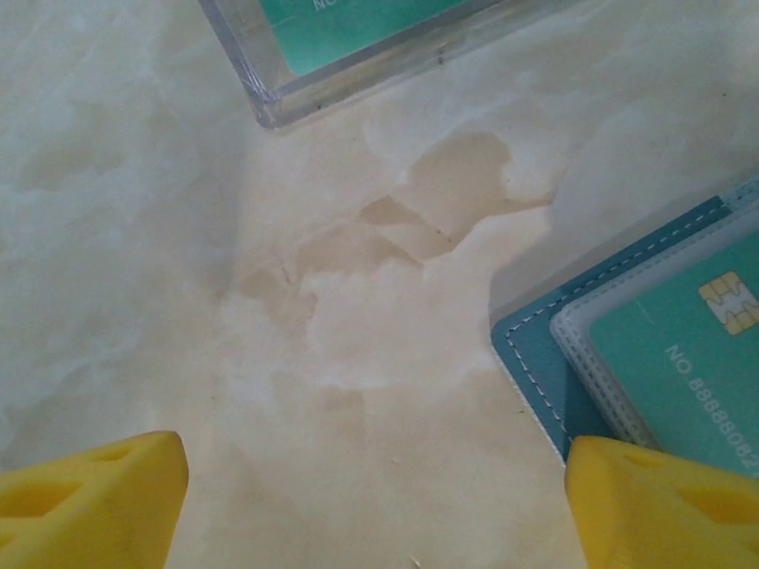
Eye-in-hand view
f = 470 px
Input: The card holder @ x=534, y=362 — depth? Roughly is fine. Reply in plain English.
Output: Maybe 10 centimeters.
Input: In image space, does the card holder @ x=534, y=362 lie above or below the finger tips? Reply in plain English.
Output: The card holder @ x=534, y=362 appears above the finger tips in the 2D image.
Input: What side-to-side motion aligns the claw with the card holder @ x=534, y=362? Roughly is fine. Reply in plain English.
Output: Best guess: 3 centimeters right.
